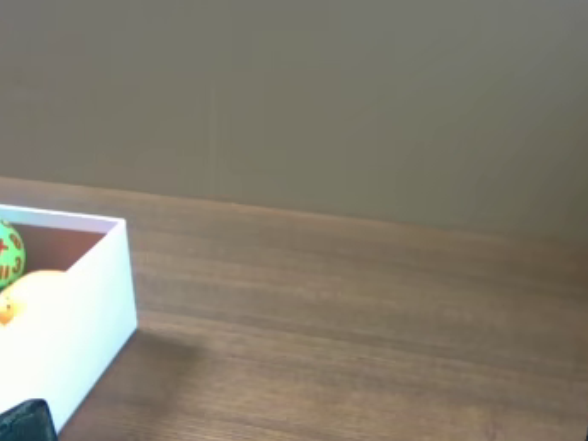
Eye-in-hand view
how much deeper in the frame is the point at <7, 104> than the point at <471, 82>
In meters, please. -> approximately 0.121 metres
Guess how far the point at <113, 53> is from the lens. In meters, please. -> approximately 0.622 metres
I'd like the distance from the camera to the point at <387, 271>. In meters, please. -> approximately 0.530 metres
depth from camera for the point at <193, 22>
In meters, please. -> approximately 0.589 metres
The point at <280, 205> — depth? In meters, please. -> approximately 0.657 metres
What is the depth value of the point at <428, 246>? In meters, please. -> approximately 0.579 metres
